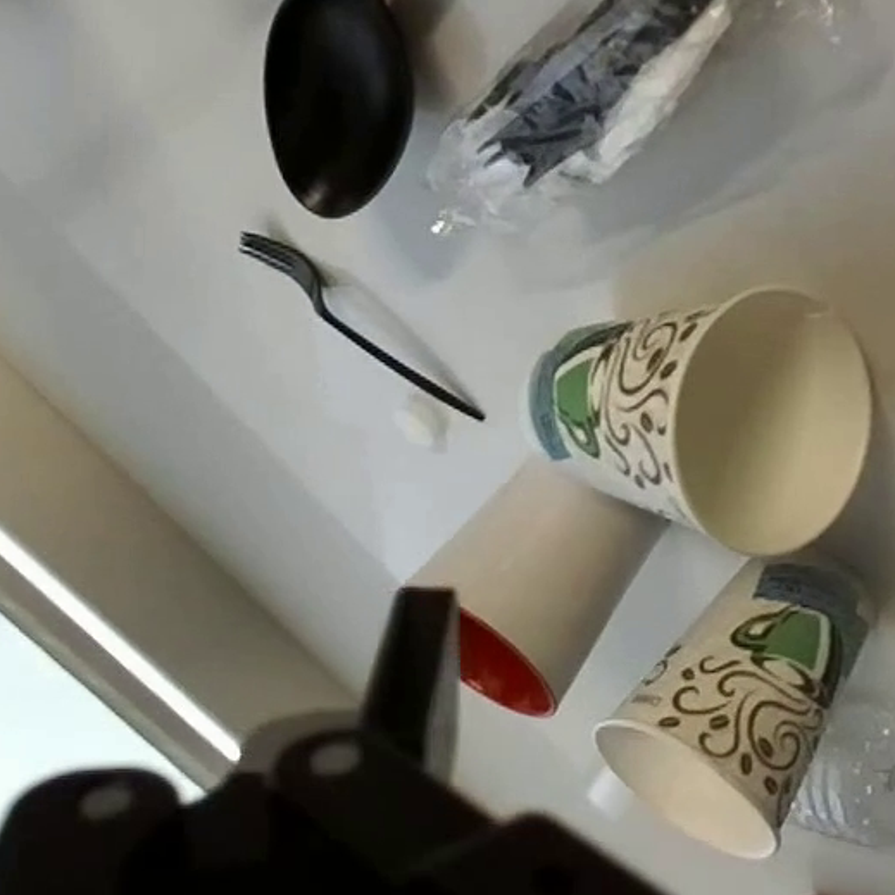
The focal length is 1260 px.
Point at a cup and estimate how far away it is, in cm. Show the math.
Pixel: (707, 740)
Endpoints: (662, 659), (823, 727)
Apparent size = √((823 − 662)² + (727 − 659)²) = 175 px
Physical size ≈ 7.1 cm
Distance from the camera = focal length × physical size / apparent size = 1260 × 7.1 / 175 = 51.1 cm
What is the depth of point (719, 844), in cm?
53.5
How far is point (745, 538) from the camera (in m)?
0.413
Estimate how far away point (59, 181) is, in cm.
73.4
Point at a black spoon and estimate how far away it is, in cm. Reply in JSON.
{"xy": [340, 71], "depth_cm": 44.8}
